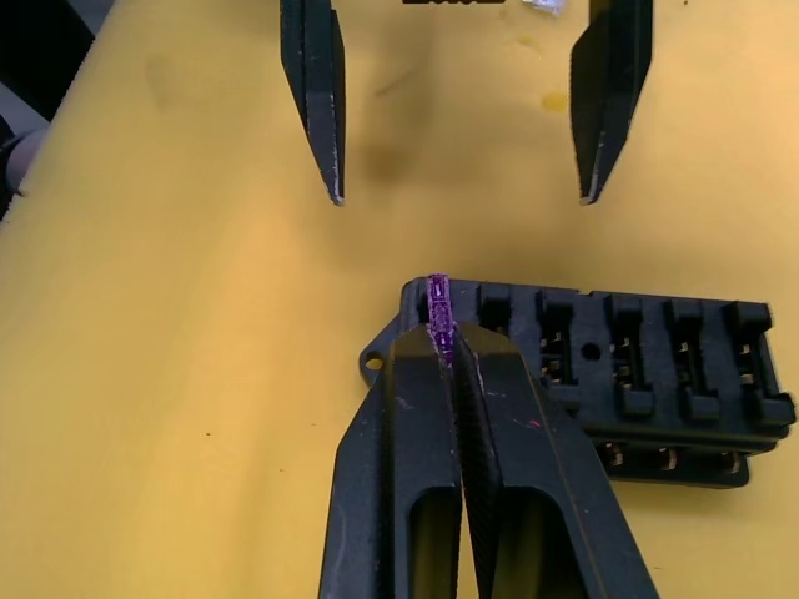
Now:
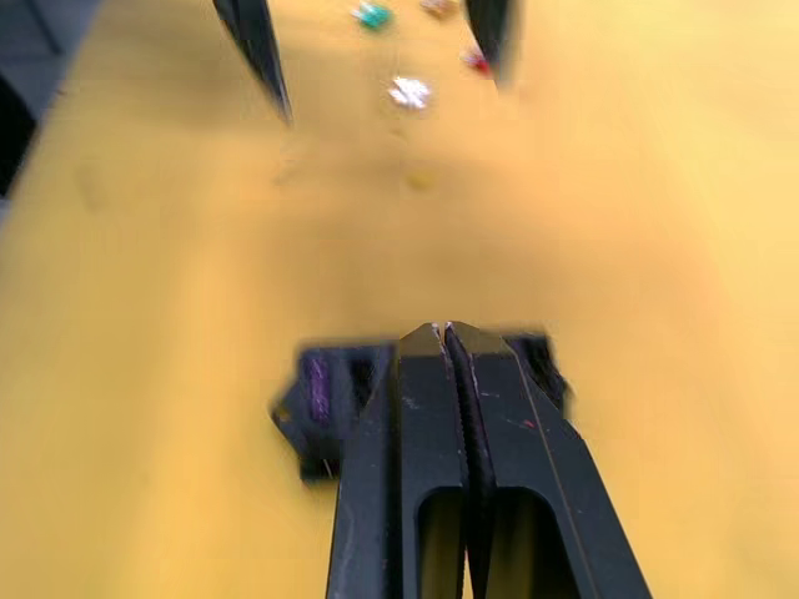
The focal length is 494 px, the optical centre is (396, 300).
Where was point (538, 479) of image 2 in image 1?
on the gripper
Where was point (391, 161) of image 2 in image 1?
[517, 78]
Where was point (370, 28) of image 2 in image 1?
out of view
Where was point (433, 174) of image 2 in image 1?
hidden
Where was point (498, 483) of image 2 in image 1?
on the gripper
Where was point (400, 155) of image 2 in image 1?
[529, 71]
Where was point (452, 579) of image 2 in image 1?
on the gripper
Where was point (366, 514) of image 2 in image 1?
on the gripper
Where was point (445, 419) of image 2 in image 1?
on the gripper
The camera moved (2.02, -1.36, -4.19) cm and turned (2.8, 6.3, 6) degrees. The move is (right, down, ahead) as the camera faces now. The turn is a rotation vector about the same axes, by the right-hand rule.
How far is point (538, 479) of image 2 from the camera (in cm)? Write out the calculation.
Same point in image 1: it moves with the camera, so can't triangulate
Depth by eye: about 6.0 cm
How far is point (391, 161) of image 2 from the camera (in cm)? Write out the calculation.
Same point in image 1: (517, 78)
Lens distortion: small
With the camera's turn undone = (517, 78) rotated by (-2.8, -6.3, -6) degrees = (437, 102)
Disparity in y = 102 - 161 = -59 px
Pixels from centre = 102 - 300 = -198 px
Depth = (focal length * move down - pixels from centre * move ahead) / disparity = (494 * (-1.36) - (-198) * (-4.19)) / (-59) = (-671.84 - 829.62) / (-59) = -1501.46 / (-59) = 25.4 cm
